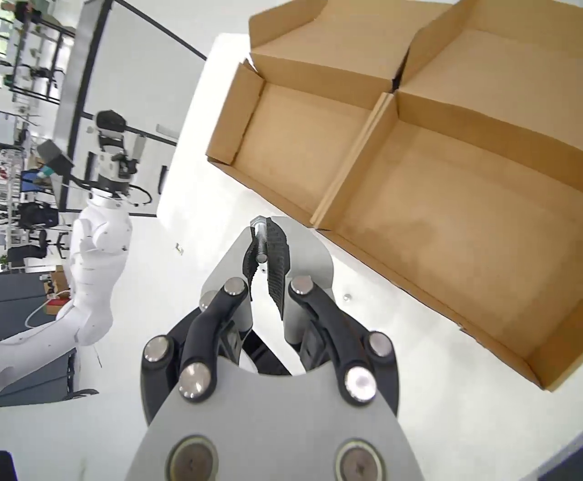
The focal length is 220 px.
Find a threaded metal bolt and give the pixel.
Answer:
(259, 237)

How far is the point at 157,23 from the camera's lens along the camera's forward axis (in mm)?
684

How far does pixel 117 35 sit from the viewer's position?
62.6 cm

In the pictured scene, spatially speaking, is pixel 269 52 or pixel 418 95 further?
pixel 269 52

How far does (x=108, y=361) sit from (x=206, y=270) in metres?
3.649

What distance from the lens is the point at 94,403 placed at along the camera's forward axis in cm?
38.0

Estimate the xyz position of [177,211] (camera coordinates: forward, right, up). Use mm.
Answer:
(689, -320, 68)

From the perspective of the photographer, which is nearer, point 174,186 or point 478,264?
point 478,264

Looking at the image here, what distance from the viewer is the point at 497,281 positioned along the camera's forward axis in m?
0.257

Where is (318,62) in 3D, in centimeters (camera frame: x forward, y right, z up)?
(33.9, 6.2, 27.2)

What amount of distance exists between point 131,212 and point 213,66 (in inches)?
27.52

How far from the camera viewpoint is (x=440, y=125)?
0.914ft

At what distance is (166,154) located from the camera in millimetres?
911

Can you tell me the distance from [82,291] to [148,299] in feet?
6.352

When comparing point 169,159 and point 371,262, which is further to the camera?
point 169,159

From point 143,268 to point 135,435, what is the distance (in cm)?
222.2

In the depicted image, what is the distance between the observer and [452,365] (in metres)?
0.285

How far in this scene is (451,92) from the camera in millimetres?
243
